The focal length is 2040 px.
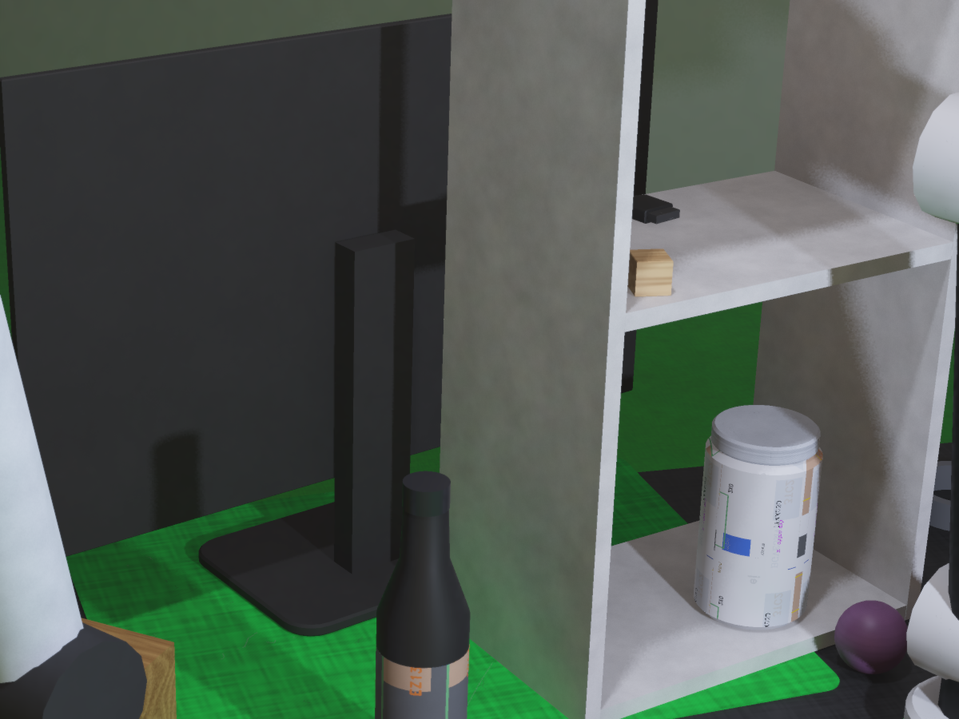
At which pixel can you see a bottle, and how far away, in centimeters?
(423, 614), 127.3 centimeters

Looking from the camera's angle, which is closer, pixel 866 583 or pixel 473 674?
pixel 473 674

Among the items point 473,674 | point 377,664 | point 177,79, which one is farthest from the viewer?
point 473,674

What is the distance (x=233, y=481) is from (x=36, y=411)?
0.18 m

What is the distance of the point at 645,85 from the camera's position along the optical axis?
5.485 feet

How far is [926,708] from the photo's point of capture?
55.43 inches

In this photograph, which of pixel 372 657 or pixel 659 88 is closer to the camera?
pixel 372 657

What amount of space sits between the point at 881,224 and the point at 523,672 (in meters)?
0.42

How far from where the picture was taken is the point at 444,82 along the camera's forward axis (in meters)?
1.54

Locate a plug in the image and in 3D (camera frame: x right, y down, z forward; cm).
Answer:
(653, 209), at (12.7, -10.9, 148.6)

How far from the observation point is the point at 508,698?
4.808ft

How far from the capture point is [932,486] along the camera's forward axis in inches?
61.07

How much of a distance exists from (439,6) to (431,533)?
361.7 centimetres

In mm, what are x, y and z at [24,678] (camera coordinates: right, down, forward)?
(-255, 179, 1140)

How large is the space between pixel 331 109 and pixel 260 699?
42.9 cm

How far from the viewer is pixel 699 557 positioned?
155.1cm

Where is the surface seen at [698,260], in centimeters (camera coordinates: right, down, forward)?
(15.2, -6.9, 141.7)

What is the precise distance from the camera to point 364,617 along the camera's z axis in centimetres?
155.7

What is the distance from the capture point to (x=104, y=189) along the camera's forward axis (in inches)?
54.65
